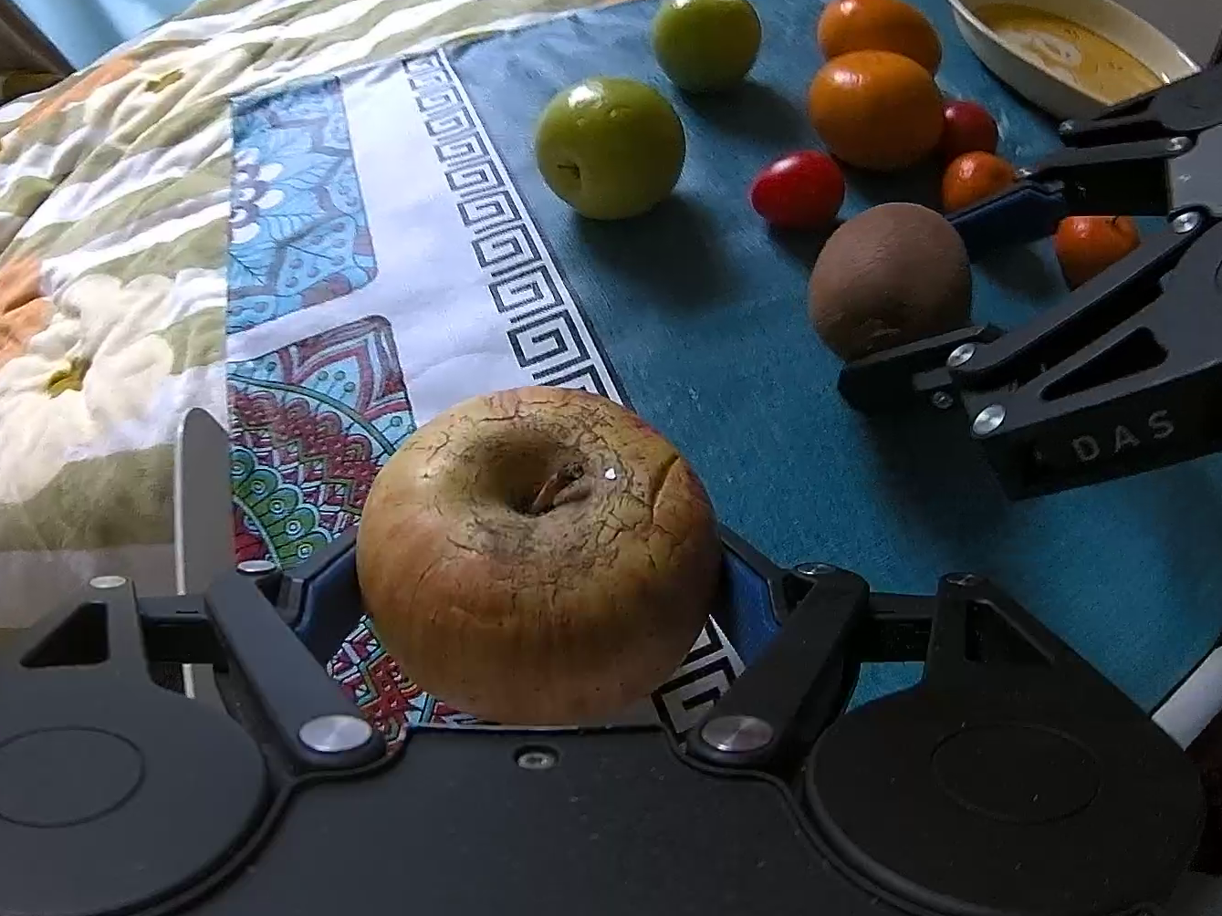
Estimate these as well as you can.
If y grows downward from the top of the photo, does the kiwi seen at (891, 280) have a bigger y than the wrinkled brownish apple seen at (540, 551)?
no
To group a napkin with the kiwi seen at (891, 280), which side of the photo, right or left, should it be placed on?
right
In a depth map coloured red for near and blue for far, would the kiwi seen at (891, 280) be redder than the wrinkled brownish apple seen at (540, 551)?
no
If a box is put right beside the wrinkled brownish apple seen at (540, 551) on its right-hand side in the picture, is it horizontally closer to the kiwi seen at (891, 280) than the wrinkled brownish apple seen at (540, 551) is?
yes
